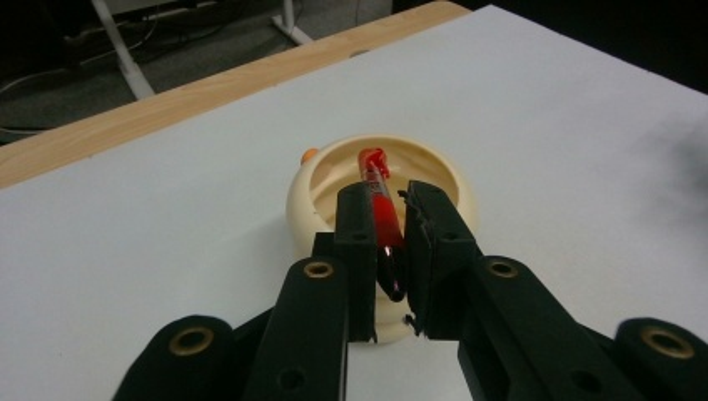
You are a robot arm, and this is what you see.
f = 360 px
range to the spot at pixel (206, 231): 288 mm
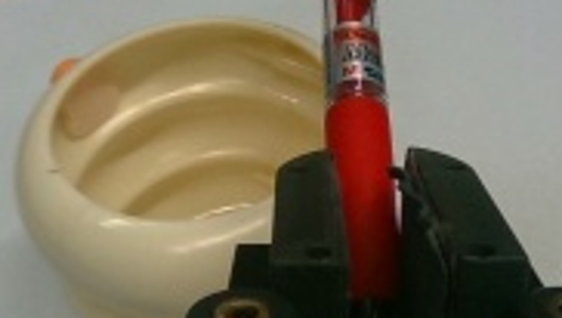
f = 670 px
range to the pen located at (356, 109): 108 mm
